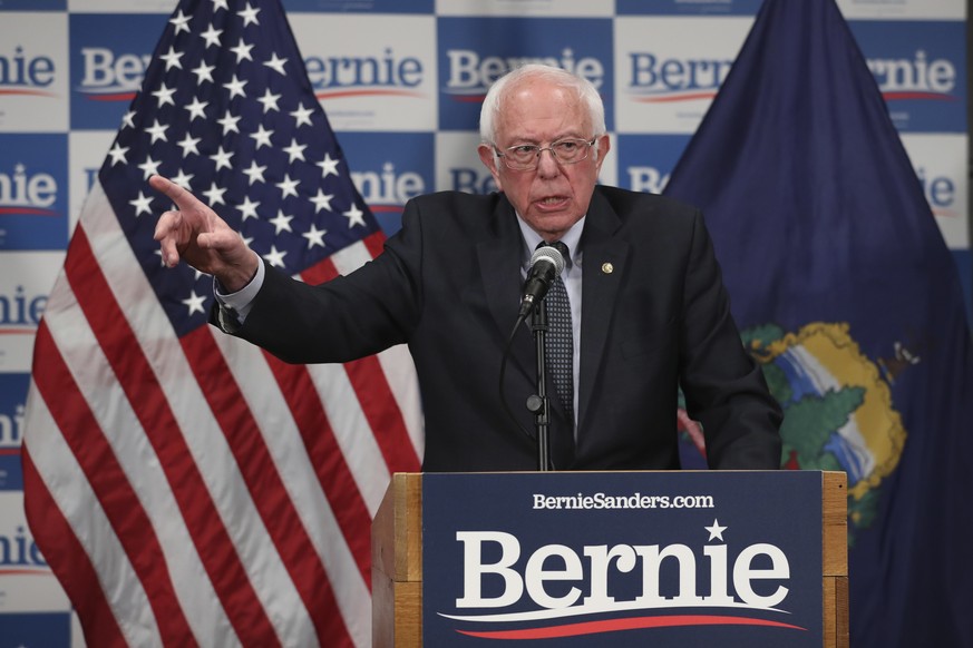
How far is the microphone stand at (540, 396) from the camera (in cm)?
1472.7
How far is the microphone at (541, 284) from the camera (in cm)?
1473.9
